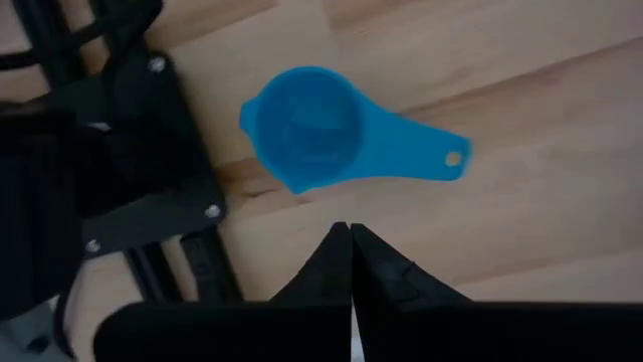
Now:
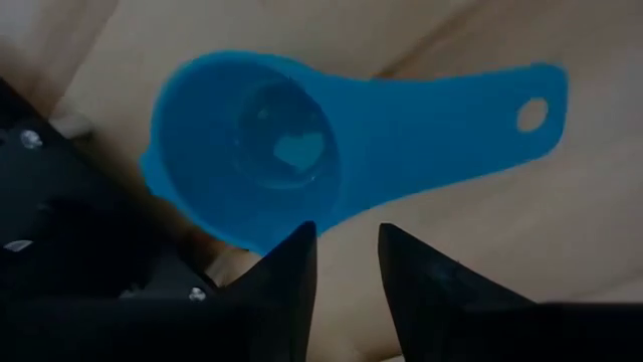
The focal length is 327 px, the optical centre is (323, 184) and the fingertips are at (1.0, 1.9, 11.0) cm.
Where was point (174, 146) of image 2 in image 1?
[268, 107]
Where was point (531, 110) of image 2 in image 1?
[453, 156]
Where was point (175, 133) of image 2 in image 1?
[271, 100]
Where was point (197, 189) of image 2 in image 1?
[269, 135]
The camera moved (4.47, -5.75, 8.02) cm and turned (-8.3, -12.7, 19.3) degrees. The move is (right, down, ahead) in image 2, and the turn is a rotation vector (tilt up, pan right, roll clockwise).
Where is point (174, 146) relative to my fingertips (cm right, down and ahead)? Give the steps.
Same point in image 1: (268, 107)
Lens distortion: small
With the camera's turn undone = (268, 107) rotated by (8.3, 12.7, -19.3) degrees = (308, 69)
Parallax in x = 308 - 174 = 134 px
Pixels from centre = 308 - 323 = -15 px
Depth = (focal length · move right - pixels from centre · move ahead) / parallax = (327 · 4.47 - (-15) · 8.02) / 134 = (1461.69 - (-120.3)) / 134 = 1581.99 / 134 = 11.8 cm
Right of the camera = (x - centre x) · depth / focal length = (174 - 323) · 11.8 / 327 = -5.4 cm
Down from the camera = (y - centre y) · depth / focal length = (146 - 184) · 11.8 / 327 = -1.4 cm
From the fingertips = (right, down, depth) - fingertips = (-5.4, -1.4, 11.8) - (1.0, 1.9, 11.0) = (-6.4, -3.3, 0.8) cm
Between the fingers? no
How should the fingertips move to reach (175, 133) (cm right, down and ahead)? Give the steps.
Same point in image 1: (271, 100)
Lens distortion: small
With the camera's turn undone = (271, 100) rotated by (8.3, 12.7, -19.3) degrees = (308, 61)
Parallax in x = 308 - 175 = 133 px
Pixels from centre = 308 - 323 = -15 px
Depth = (focal length · move right - pixels from centre · move ahead) / parallax = (327 · 4.47 - (-15) · 8.02) / 133 = (1461.69 - (-120.3)) / 133 = 1581.99 / 133 = 11.9 cm
Right of the camera = (x - centre x) · depth / focal length = (175 - 323) · 11.9 / 327 = -5.4 cm
Down from the camera = (y - centre y) · depth / focal length = (133 - 184) · 11.9 / 327 = -1.9 cm
From the fingertips = (right, down, depth) - fingertips = (-5.4, -1.9, 11.9) - (1.0, 1.9, 11.0) = (-6.4, -3.8, 0.9) cm
Between the fingers? no
